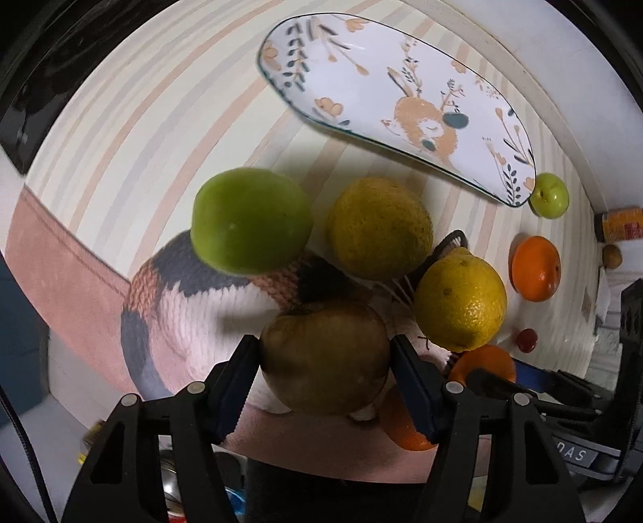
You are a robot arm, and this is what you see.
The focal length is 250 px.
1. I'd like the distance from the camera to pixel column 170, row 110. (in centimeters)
13.1
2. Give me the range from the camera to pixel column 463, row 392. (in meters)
0.066
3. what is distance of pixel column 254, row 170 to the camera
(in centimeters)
10.6
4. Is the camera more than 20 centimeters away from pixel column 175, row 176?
no
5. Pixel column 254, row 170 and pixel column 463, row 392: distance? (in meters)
0.125
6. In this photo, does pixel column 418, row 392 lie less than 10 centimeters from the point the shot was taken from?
yes
